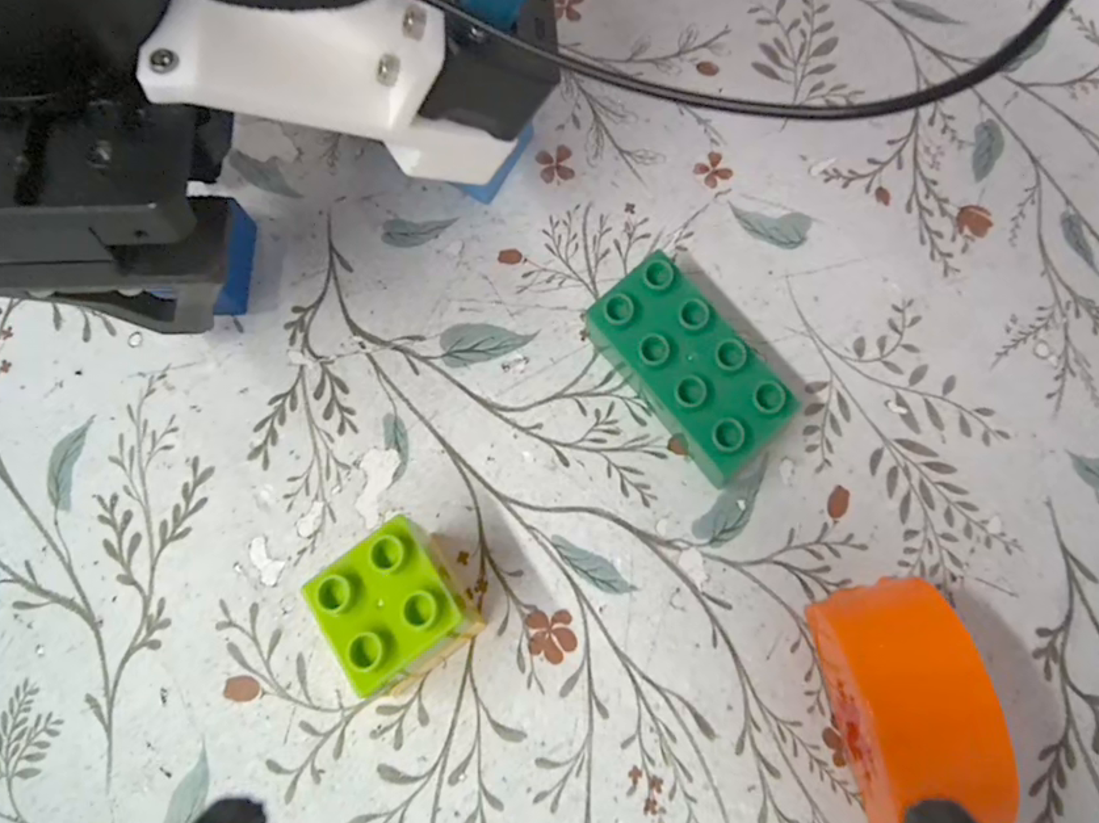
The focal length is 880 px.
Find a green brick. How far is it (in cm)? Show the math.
Position in the image: (692, 370)
Edges: (617, 282), (767, 445)
Span in pixels = √((767 - 617)² + (445 - 282)²) = 222 px
Physical span ≈ 6.5 cm
Depth = focal length × physical span / span in pixels = 880 × 6.5 / 222 = 25.8 cm
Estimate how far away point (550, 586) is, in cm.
26.6
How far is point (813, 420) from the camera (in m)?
0.28
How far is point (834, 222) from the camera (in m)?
0.30
